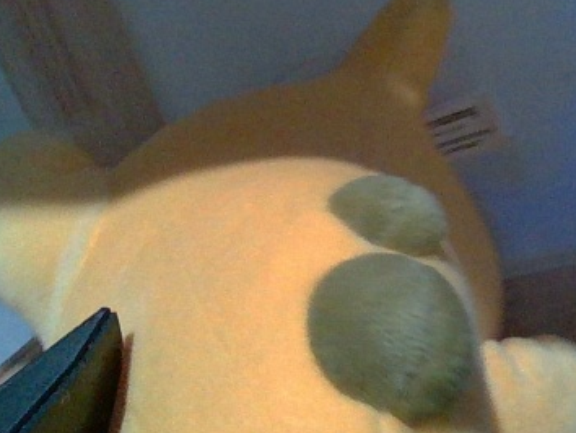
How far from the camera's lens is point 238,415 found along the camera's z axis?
3.50 inches

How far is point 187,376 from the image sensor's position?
0.310 ft

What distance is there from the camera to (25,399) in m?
0.084

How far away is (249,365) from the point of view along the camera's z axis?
0.092 meters

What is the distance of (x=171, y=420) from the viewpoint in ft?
0.303

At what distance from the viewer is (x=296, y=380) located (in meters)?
0.089

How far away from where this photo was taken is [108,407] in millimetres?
93
